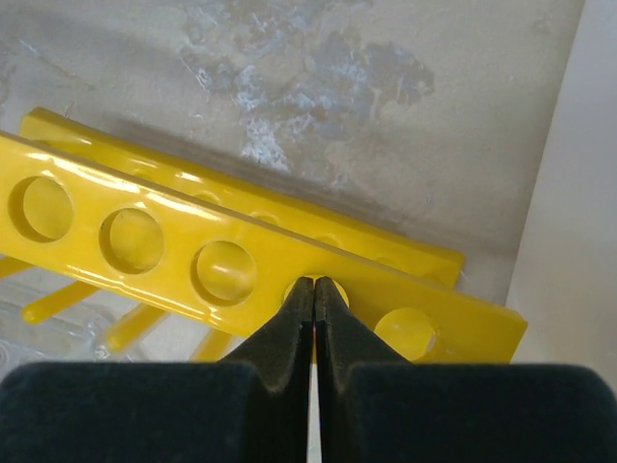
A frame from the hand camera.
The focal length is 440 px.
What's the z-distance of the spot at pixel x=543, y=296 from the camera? 228 millimetres
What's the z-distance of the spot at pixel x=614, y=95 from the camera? 209 millimetres
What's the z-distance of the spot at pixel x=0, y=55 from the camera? 226 millimetres
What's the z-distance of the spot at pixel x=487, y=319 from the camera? 140 millimetres
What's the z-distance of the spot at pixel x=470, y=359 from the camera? 143 millimetres
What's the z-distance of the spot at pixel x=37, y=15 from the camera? 221 millimetres
